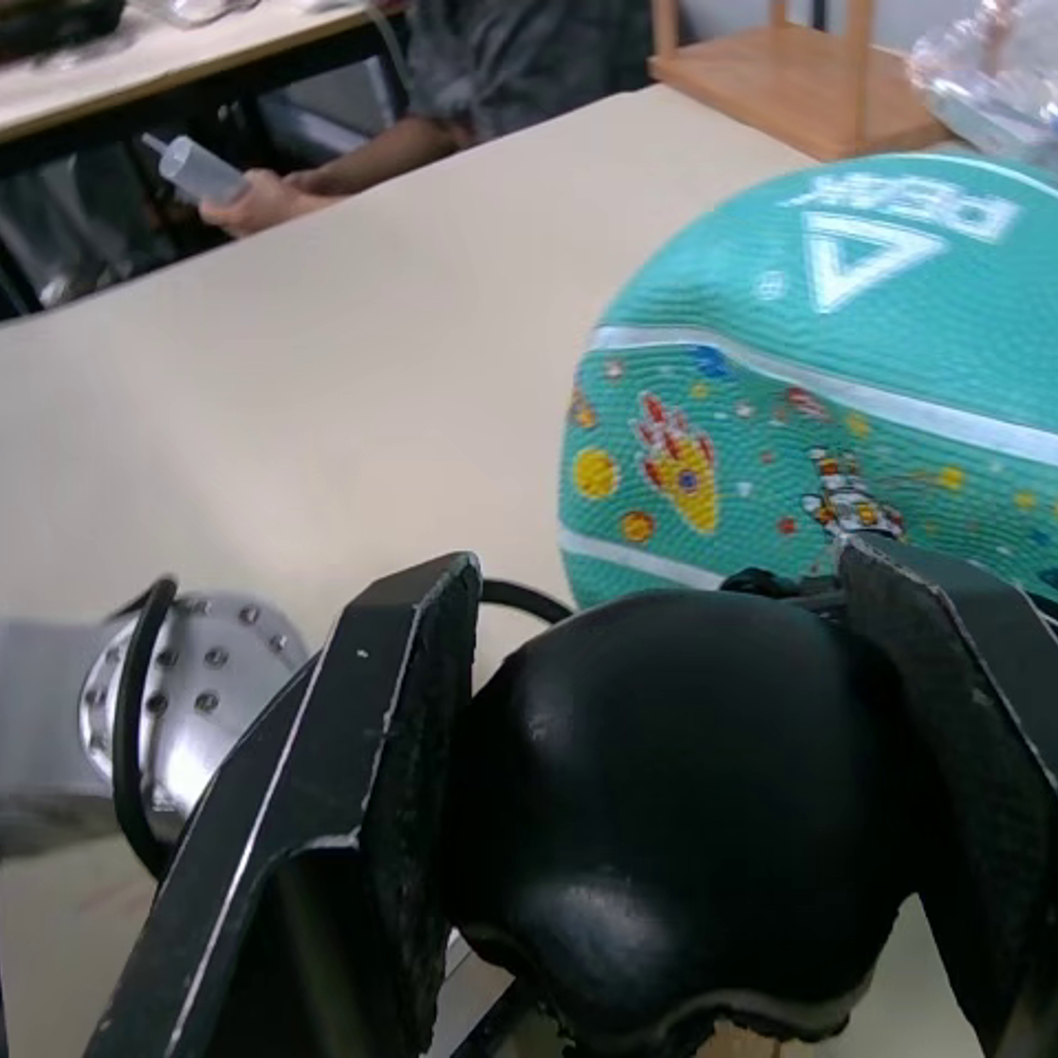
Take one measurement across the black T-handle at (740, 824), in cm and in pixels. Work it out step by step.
True span: about 4.2 cm
Opposite edges: (446, 824), (931, 824)
Span in the image = 931 - 446 = 485 px
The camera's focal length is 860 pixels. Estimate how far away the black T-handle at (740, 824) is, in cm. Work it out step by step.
Depth = focal length * true span / span in the image = 860 * 4.2 / 485 = 7.4 cm
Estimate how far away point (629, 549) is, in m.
0.227
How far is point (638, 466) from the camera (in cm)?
21.6
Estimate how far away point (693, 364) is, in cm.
19.5
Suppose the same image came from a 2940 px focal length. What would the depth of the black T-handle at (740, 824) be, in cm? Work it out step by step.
Depth = focal length * true span / span in the image = 2940 * 4.2 / 485 = 25.5 cm
